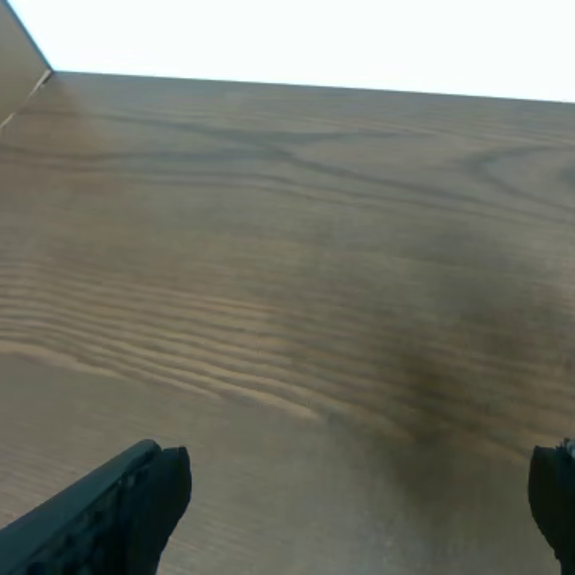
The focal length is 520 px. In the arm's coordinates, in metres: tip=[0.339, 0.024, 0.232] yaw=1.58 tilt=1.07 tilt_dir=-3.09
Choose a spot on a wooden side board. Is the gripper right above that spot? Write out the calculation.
Wooden side board: at (360, 288)
Where the gripper would land: below the picture
Offset right in the picture ≈ -0.021 m
Offset up in the picture ≈ 0.210 m
Picture right, in the arm's axes = (cos(yaw), sin(yaw)) = (cos(1.58), sin(1.58)) = (-0.009, 1.000)
Picture up, in the arm's axes = (-sin(yaw), cos(yaw)) = (-1.000, -0.009)
Move = offset right · picture right + offset up · picture up = -0.021 · (-0.009, 1.000) + 0.210 · (-1.000, -0.009) = (-0.210, -0.023) m
New position = tip + move = (0.339, 0.024) + (-0.210, -0.023) = (0.129, 0.001) m
Length of the move = √((-0.210)² + (-0.023)²) = 0.211 m
Lined up (within 0.02 m)? 0.211 ≥ 0.02, so no
